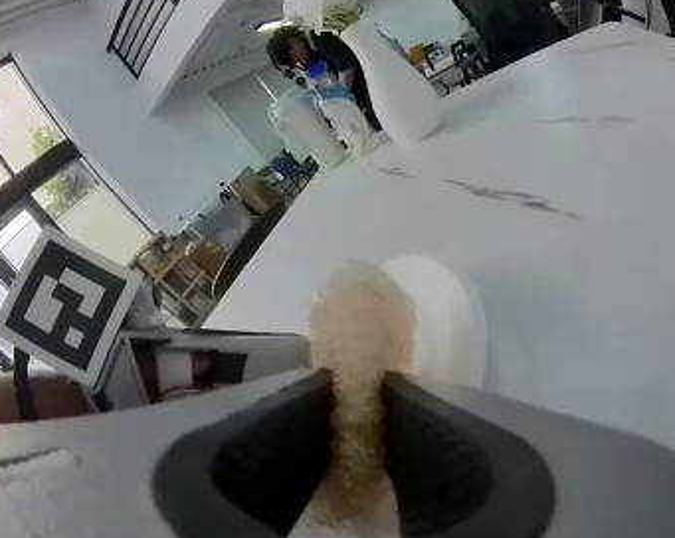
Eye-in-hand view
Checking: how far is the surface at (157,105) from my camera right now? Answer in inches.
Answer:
145.2 in.
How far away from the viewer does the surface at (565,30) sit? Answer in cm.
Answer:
100.3 cm.
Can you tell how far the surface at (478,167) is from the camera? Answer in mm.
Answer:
270 mm.
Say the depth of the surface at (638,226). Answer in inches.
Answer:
4.8 in.
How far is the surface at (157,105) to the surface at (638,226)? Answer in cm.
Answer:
514.3 cm.
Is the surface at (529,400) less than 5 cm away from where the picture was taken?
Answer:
No.
